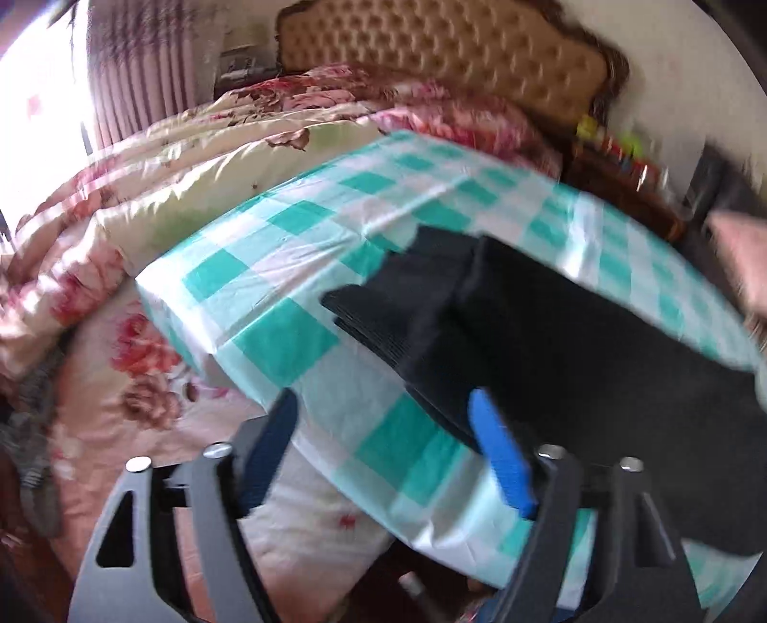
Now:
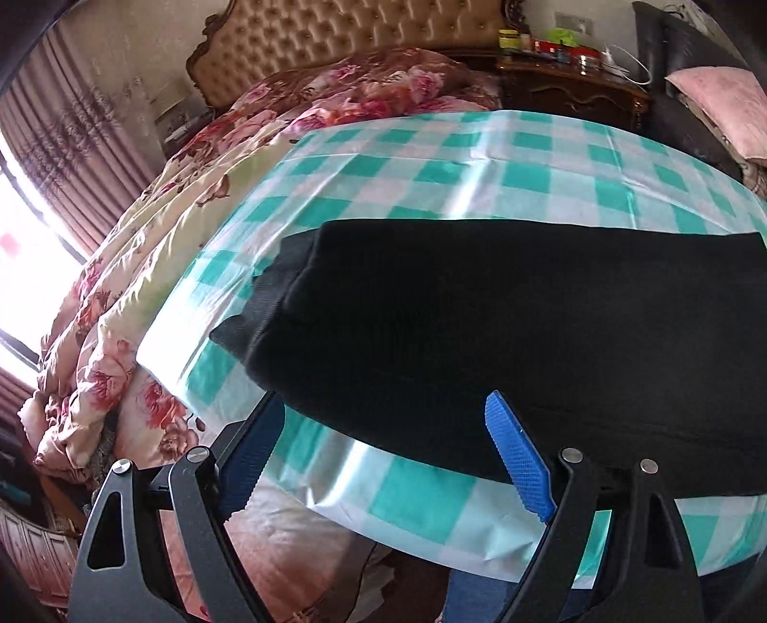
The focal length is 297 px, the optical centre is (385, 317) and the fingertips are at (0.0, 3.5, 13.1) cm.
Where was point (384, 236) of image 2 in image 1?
[533, 272]
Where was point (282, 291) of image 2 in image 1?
[450, 284]
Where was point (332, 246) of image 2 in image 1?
[495, 260]
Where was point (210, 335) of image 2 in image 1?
[321, 296]
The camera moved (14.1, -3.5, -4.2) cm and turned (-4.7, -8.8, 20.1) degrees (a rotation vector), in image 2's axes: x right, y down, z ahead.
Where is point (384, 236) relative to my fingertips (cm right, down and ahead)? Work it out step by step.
Match in image 1: (533, 272)
Lens distortion: too large to triangulate
Depth by eye ≈ 24.2 cm
Right of the camera ≈ 0.0 cm
Down from the camera ≈ -6.8 cm
From the fingertips = (right, down, depth) − fingertips = (0.0, -6.8, 24.2) − (0.0, 3.5, 13.1) = (0.0, -10.3, 11.1) cm
Would the fingertips close on that exact spot? no
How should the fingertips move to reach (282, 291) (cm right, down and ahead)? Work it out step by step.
Match in image 1: (450, 284)
Lens distortion: small
With the camera's turn undone = (450, 284) rotated by (4.7, 8.8, -20.1) degrees = (479, 228)
Parallax in x = 479 − 282 = 197 px
Pixels from centre = 479 − 385 = 94 px
Depth = (focal length × move right − pixels from centre × move ahead) / parallax = (297 × 14.1 − 94 × (-4.2)) / 197 = (4187.7 − (-394.8)) / 197 = 4582.5 / 197 = 23.3 cm
Right of the camera ≈ -8.4 cm
Down from the camera ≈ -2.1 cm
From the fingertips = (right, down, depth) − fingertips = (-8.4, -2.1, 23.3) − (0.0, 3.5, 13.1) = (-8.4, -5.6, 10.2) cm
Would the fingertips close on that exact spot? no
